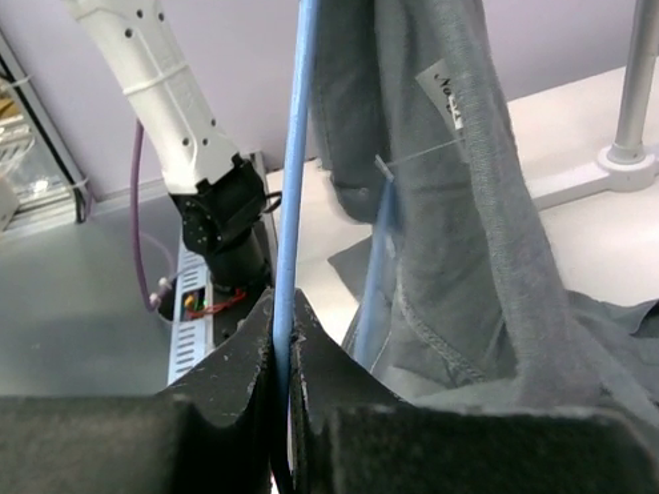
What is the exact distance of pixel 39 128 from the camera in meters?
0.734

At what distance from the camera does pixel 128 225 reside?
754 millimetres

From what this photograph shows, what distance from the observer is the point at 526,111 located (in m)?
0.752

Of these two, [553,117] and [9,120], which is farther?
[9,120]

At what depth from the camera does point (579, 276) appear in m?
0.502

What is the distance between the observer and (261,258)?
1.889ft

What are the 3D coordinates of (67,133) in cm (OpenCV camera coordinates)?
(-39.8, -17.2, 75.9)

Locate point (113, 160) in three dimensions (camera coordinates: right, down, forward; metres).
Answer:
(-0.342, -0.137, 0.800)

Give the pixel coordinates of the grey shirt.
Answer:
(455, 171)

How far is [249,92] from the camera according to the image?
783 mm

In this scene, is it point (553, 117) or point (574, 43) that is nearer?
point (553, 117)

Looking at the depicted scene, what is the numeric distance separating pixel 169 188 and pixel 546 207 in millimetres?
400

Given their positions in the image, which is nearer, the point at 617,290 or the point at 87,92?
the point at 617,290

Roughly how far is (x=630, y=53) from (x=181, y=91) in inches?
16.60

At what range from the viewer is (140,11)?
0.393 meters

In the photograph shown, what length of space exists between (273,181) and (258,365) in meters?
0.687

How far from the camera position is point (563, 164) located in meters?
0.638

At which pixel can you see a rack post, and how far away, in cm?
(641, 53), 49.6 cm

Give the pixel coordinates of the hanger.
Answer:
(296, 132)

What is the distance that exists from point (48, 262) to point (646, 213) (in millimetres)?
750
